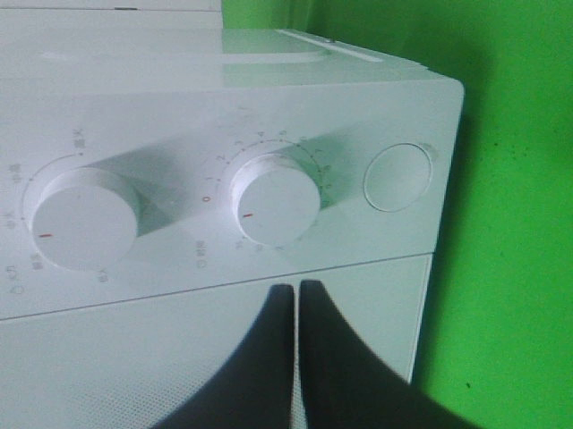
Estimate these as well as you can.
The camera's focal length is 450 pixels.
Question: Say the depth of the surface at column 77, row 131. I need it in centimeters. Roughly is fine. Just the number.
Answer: 17

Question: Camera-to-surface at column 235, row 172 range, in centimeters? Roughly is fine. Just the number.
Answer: 19

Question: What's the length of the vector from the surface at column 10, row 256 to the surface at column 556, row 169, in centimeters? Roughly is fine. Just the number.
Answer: 22

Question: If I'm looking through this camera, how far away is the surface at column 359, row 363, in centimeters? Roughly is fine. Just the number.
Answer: 8

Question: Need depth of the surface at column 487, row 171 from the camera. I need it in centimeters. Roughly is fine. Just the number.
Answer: 21

